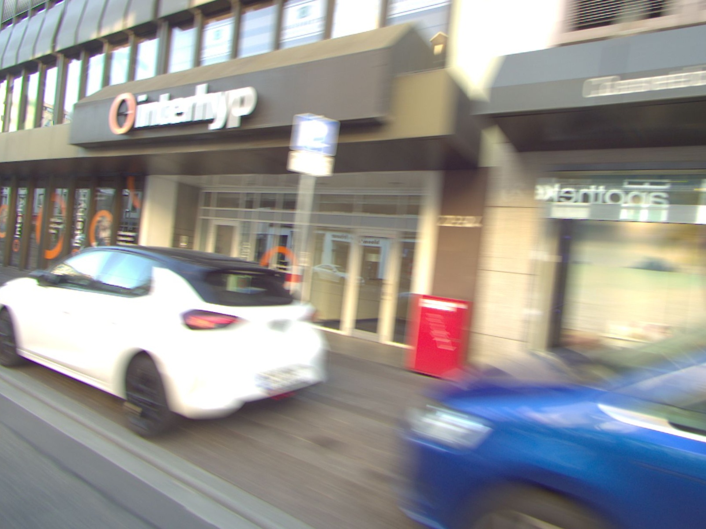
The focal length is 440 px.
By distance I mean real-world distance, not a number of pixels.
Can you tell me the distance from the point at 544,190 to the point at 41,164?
1136 cm

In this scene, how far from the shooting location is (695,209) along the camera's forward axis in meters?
4.72

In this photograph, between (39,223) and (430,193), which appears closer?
(430,193)

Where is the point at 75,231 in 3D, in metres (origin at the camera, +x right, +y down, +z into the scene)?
(-8.13, -0.93, 13.28)

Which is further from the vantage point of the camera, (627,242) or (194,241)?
(194,241)

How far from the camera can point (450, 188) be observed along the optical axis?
256 inches

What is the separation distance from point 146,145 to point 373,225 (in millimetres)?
4484

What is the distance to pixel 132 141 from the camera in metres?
8.14

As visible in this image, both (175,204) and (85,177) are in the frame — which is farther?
(85,177)

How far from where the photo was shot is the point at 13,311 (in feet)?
15.5

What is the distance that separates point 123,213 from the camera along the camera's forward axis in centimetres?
1194

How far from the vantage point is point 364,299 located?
39.4 ft

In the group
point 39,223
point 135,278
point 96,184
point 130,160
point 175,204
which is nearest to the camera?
point 135,278

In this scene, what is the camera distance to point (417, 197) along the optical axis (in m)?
8.47

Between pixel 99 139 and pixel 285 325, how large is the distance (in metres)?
7.03

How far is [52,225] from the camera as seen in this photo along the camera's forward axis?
1394cm

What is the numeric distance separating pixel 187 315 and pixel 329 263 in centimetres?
699

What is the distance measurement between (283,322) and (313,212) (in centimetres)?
618

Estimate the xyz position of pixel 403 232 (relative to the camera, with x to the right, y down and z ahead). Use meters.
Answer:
(1.00, -0.62, 8.61)

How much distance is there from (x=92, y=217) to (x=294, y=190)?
6.21m

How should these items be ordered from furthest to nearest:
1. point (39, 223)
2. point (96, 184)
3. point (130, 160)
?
point (39, 223)
point (96, 184)
point (130, 160)

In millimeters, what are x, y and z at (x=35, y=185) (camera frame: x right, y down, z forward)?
(-10227, -2439, 14714)

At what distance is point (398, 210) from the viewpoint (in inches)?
403
